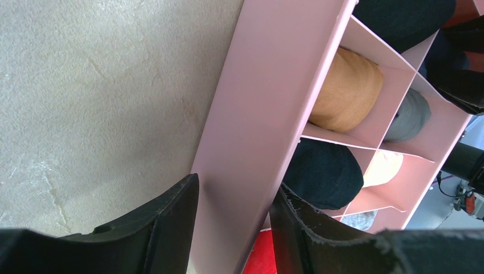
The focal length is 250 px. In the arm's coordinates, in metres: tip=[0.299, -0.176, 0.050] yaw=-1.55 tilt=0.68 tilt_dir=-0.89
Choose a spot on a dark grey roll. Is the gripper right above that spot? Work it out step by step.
Dark grey roll: at (412, 116)
Spot straight below the gripper: (205, 151)
Gap right in the picture ≈ 0.178 m
Gap up in the picture ≈ 0.011 m
Picture right, in the arm's axes = (cos(yaw), sin(yaw)) = (cos(-1.55), sin(-1.55)) = (0.021, -1.000)
Picture up, in the arm's axes = (-sin(yaw), cos(yaw)) = (1.000, 0.021)
Move = gap right · picture right + gap up · picture up = 0.178 · (0.021, -1.000) + 0.011 · (1.000, 0.021) = (0.015, -0.178) m
Goal = tip + move = (0.299, -0.176) + (0.015, -0.178) = (0.314, -0.354) m
Distance to move = √(0.015² + (-0.178)²) = 0.179 m
Lined up (within 0.02 m)? 0.179 ≥ 0.02, so no
